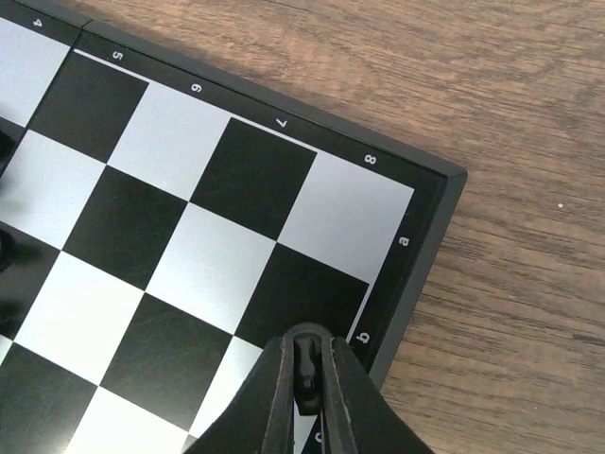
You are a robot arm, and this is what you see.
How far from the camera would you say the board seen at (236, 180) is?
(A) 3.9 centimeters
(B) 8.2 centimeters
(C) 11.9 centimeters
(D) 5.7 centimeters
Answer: C
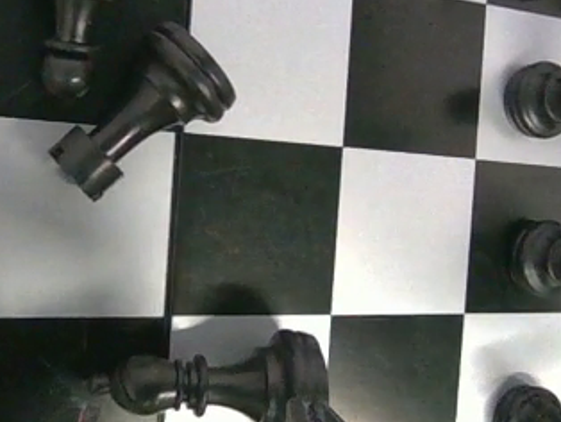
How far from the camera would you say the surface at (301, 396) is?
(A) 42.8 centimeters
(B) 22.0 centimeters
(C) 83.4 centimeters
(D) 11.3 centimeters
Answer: D
